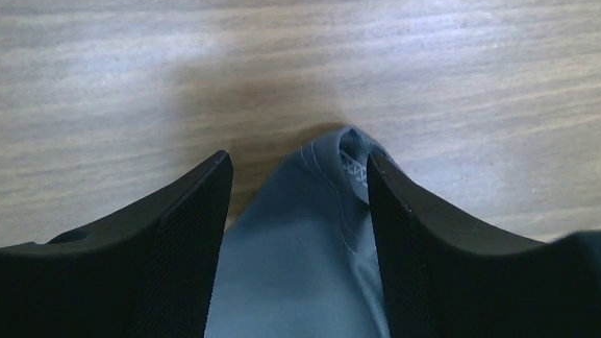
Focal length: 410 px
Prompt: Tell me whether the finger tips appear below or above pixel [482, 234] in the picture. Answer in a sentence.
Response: The finger tips appear above pixel [482, 234] in the picture.

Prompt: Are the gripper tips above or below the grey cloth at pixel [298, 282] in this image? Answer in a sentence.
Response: In the image, the gripper tips are above the grey cloth at pixel [298, 282].

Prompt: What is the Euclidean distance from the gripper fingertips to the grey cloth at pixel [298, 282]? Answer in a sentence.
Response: The gap between the jaw tips and the grey cloth at pixel [298, 282] is about 55 millimetres.

